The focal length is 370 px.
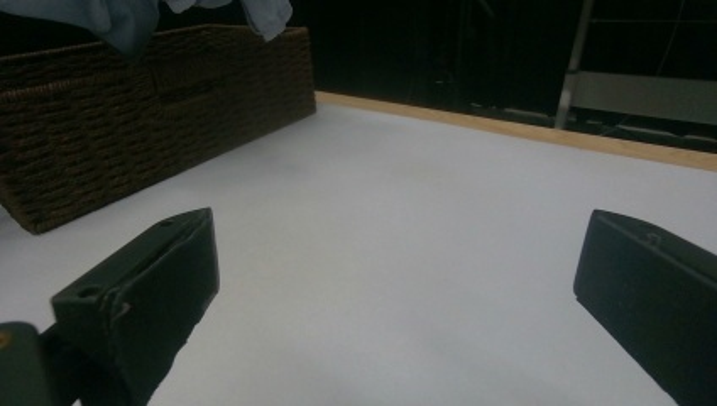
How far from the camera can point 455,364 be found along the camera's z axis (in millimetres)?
200

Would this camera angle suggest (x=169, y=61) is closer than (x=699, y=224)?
No

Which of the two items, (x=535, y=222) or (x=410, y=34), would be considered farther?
(x=410, y=34)

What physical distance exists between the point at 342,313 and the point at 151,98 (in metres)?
0.302

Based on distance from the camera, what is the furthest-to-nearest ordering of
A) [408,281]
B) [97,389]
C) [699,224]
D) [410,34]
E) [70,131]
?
[410,34] > [70,131] > [699,224] > [408,281] > [97,389]

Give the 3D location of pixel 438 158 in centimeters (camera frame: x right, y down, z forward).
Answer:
(9.0, -4.9, 40.9)

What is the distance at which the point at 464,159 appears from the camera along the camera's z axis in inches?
15.83

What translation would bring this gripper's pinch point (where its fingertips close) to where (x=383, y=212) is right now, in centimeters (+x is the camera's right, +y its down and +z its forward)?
(1.4, 0.2, 21.6)

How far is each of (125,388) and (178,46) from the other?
0.664 m

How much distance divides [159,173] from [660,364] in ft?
1.424

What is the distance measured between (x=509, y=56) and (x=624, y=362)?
2.090m

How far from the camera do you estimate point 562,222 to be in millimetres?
297

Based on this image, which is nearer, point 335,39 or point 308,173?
point 308,173

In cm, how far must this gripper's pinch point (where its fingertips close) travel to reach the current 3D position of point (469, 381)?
12.8

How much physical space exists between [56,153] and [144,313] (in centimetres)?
35.5

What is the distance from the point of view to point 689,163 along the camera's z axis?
0.397 meters

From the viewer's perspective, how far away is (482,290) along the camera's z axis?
0.243 m

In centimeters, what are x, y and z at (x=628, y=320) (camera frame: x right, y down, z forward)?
(5.6, 2.4, 7.5)

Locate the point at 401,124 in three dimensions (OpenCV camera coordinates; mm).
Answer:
(60, -107, 502)

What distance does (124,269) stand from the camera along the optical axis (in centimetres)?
6.4

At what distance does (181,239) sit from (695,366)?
3.91 inches

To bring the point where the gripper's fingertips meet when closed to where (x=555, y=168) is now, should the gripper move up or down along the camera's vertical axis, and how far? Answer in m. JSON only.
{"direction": "up", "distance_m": 0.041}

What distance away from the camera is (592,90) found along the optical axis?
4.851 feet

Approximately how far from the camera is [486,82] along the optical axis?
81.35 inches

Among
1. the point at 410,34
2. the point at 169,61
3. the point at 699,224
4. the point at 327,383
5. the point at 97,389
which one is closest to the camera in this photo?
the point at 97,389

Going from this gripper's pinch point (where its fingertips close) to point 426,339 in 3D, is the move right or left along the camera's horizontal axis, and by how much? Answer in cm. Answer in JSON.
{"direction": "right", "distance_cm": 3.2}

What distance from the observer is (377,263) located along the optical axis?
0.274m
